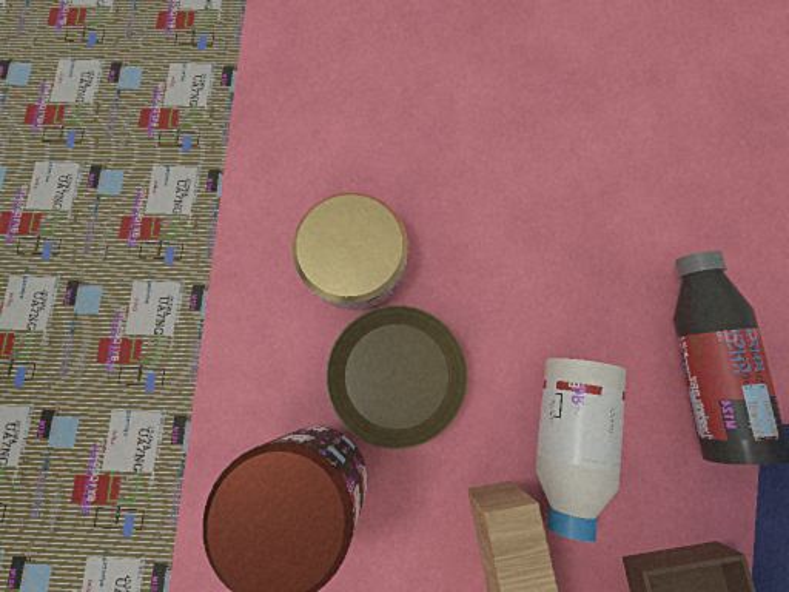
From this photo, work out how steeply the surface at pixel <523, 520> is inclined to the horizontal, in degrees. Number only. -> 0
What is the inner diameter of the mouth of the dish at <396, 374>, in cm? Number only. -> 10.0
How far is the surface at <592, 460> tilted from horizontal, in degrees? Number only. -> 2
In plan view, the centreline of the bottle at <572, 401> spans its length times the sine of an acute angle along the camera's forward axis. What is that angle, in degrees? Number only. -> 80
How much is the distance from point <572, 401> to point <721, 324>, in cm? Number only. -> 11.6
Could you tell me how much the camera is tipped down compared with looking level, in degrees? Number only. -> 78
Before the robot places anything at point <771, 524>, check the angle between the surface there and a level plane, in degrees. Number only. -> 90
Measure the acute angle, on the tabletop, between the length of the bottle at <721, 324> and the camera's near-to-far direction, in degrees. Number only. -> 3
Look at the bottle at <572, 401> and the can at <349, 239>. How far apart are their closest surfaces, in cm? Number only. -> 12.0
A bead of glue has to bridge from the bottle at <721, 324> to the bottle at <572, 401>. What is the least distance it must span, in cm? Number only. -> 4.8
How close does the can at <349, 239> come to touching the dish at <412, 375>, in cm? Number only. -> 0.5
